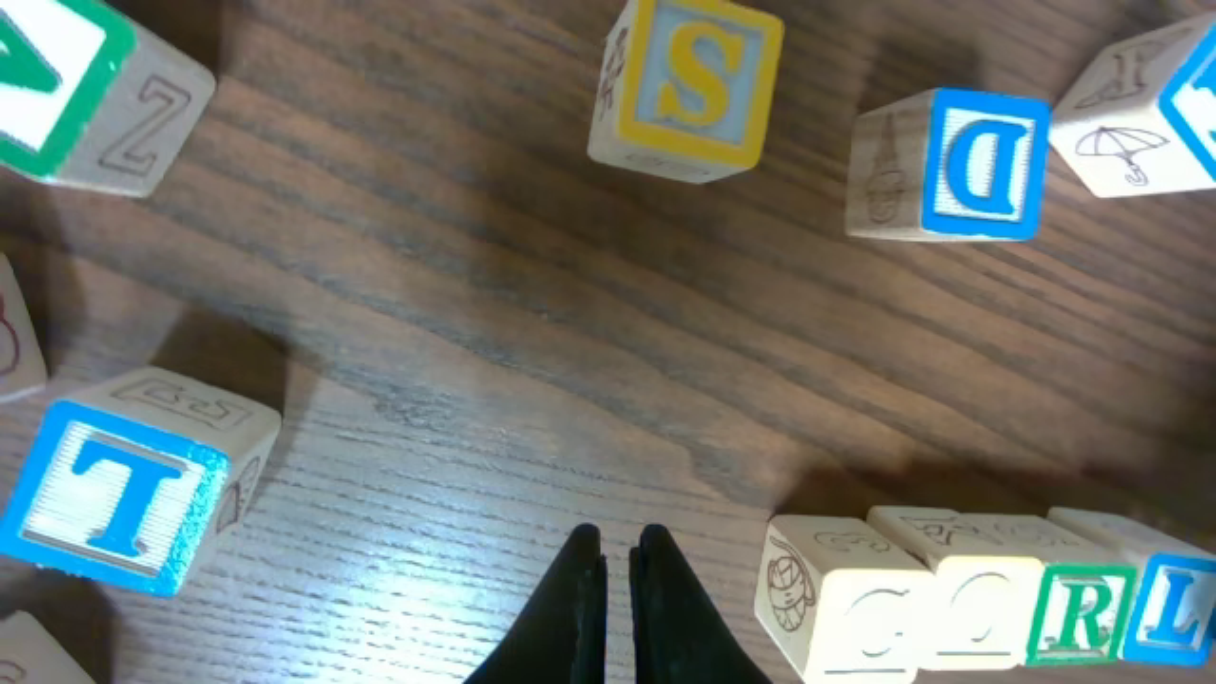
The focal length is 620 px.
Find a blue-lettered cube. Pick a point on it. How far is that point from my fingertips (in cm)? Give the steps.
Where the fingertips would meet: pixel (605, 560), depth ≈ 9.5 cm
Blue-lettered cube: pixel (947, 168), depth ≈ 13.1 cm
Ahead = object depth − fingertip depth = 13.1 − 9.5 = 3.6 cm
Right of the fingertips ≈ 7.3 cm
Down from the fingertips ≈ -7.1 cm
Total distance = √(ahead² + right² + down²) = √(3.6² + 7.3² + (-7.1)²) = 10.8 cm
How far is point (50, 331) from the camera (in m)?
0.129
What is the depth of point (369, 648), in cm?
15.2
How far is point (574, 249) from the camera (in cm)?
14.8
